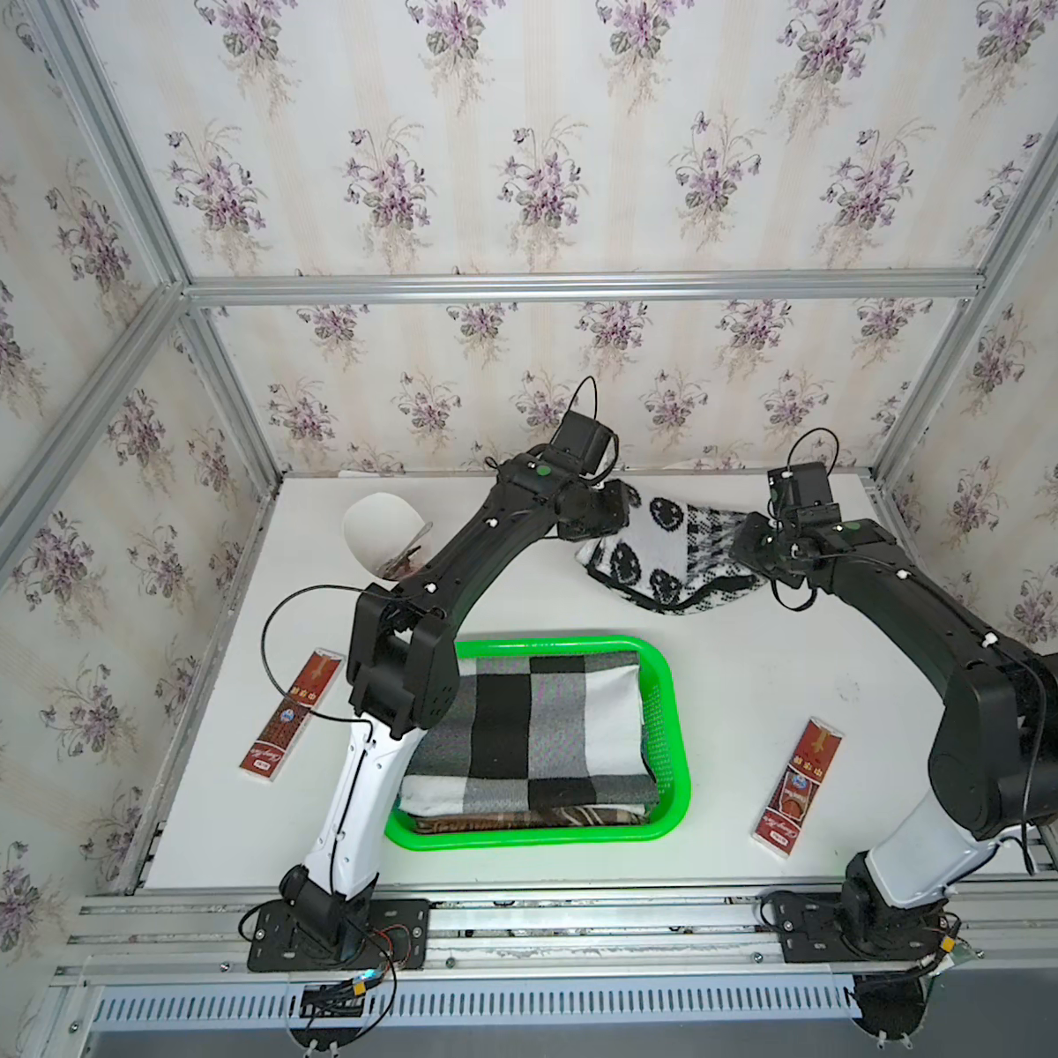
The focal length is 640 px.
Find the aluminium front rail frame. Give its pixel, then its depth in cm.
(1037, 954), 74.3 cm
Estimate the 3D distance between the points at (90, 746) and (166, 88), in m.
0.81
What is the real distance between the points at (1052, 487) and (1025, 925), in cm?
55.4
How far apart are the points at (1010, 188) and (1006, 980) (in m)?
1.01
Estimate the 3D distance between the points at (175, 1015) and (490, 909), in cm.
35.1
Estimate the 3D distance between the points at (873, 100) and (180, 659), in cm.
123.5
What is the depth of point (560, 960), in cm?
73.8
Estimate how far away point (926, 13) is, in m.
0.75
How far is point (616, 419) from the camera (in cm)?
119.0
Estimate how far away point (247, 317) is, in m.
1.01
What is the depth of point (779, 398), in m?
1.17
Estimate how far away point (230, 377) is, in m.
1.07
